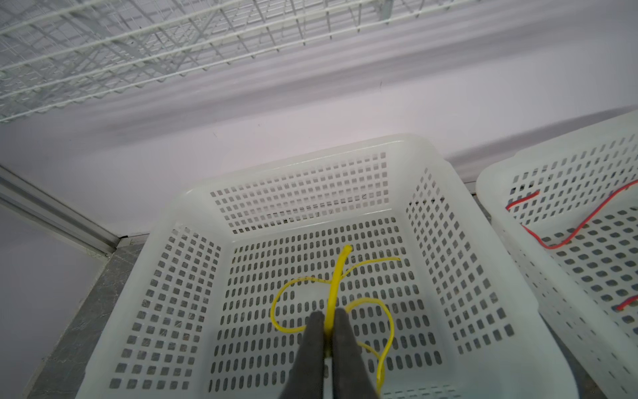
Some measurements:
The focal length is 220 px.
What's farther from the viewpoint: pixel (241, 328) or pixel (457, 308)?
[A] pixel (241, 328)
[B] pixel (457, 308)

A

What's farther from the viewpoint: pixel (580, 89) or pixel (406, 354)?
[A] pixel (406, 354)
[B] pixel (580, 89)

B

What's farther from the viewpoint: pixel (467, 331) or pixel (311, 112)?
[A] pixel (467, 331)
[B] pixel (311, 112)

B

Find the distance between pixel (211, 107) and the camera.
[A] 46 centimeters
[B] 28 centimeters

B

